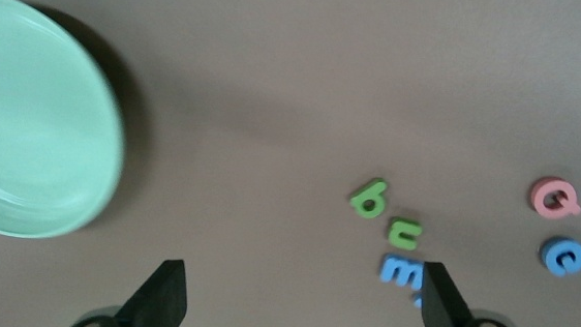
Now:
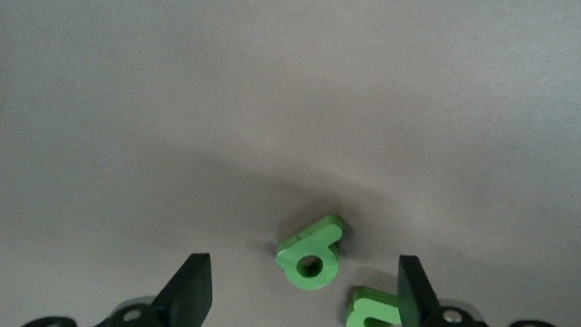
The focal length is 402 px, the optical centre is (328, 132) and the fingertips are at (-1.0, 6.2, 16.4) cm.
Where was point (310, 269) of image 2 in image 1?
[368, 207]
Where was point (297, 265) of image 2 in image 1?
[361, 205]
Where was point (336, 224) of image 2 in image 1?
[383, 181]
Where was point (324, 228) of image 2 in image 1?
[376, 184]
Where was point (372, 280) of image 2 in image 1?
[403, 212]
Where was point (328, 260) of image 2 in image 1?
[378, 201]
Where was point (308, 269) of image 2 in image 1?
[367, 207]
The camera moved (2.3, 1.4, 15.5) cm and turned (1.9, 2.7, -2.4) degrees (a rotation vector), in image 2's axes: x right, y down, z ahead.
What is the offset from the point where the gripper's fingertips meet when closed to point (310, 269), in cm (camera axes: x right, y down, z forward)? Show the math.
Match in image 1: (368, 207)
Lens distortion: small
With the camera's turn undone = (368, 207) rotated by (-1.9, -2.7, 2.4) degrees = (346, 222)
Disparity in y = 222 - 269 = -47 px
Pixels from centre = 222 - 132 = 90 px
Depth = (focal length * move down - pixels from centre * move ahead) / disparity = (402 * 1.4 - 90 * 15.5) / (-47) = (562.8 - 1395) / (-47) = -832.2 / (-47) = 17.7 cm
Right of the camera = (x - centre x) * depth / focal length = (310 - 328) * 17.7 / 402 = -0.8 cm
Down from the camera = (y - centre y) * depth / focal length = (269 - 132) * 17.7 / 402 = 6.0 cm
From the fingertips = (right, down, depth) - fingertips = (-0.8, 6.0, 17.7) - (-1.0, 6.2, 16.4) = (0.2, -0.2, 1.3) cm
Between the fingers? maybe
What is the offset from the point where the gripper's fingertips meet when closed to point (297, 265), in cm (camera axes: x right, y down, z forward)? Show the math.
Match in image 1: (361, 205)
Lens distortion: small
With the camera's turn undone = (361, 205) rotated by (-1.9, -2.7, 2.4) degrees = (339, 220)
Disparity in y = 220 - 265 = -45 px
Pixels from centre = 220 - 132 = 88 px
Depth = (focal length * move down - pixels from centre * move ahead) / disparity = (402 * 1.4 - 88 * 15.5) / (-45) = (562.8 - 1364) / (-45) = -801.2 / (-45) = 17.8 cm
Right of the camera = (x - centre x) * depth / focal length = (297 - 328) * 17.8 / 402 = -1.4 cm
Down from the camera = (y - centre y) * depth / focal length = (265 - 132) * 17.8 / 402 = 5.9 cm
From the fingertips = (right, down, depth) - fingertips = (-1.4, 5.9, 17.8) - (-1.0, 6.2, 16.4) = (-0.4, -0.3, 1.4) cm
Between the fingers? maybe
